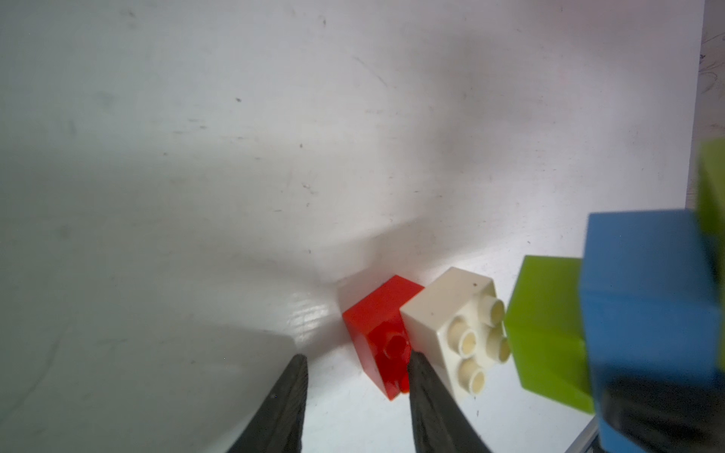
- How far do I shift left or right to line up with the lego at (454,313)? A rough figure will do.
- 3 centimetres to the right
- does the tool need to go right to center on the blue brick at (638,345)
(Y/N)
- Y
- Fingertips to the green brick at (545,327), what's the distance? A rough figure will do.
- approximately 6 centimetres
